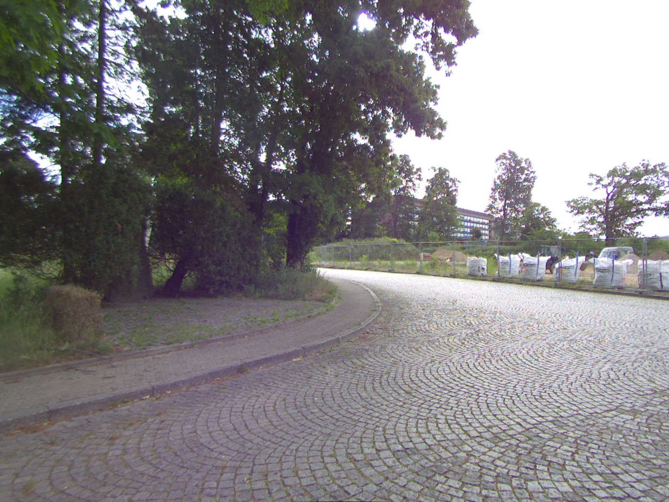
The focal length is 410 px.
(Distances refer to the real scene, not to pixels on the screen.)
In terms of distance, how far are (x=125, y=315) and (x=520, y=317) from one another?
28.7ft

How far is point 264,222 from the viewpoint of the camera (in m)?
19.6

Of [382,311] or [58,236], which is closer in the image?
[58,236]

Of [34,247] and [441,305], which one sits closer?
[34,247]

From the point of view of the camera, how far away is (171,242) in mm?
12440

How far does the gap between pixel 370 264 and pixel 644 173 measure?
224 ft

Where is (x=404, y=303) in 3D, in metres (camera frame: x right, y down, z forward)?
(2.09, 1.51, 12.20)

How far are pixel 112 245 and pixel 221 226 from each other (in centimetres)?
310

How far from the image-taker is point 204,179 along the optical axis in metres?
13.7

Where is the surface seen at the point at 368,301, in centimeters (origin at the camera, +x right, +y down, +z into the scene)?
(101, 143, 1200)

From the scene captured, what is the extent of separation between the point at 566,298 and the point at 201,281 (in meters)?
11.9

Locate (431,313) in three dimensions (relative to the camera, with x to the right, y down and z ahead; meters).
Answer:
(2.47, 1.51, 10.39)

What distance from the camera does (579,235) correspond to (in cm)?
7489

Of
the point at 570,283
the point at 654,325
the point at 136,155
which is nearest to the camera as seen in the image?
the point at 654,325

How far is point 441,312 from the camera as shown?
1033 centimetres

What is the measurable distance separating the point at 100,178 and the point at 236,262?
4842 millimetres

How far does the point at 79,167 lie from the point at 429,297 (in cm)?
1012

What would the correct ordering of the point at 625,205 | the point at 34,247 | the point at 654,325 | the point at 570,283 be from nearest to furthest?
the point at 654,325 < the point at 34,247 < the point at 570,283 < the point at 625,205

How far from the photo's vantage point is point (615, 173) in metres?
77.0

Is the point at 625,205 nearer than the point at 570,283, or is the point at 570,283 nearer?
the point at 570,283

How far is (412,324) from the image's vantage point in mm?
8888

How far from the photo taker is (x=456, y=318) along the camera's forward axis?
9460mm

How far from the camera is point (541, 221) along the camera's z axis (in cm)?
7711
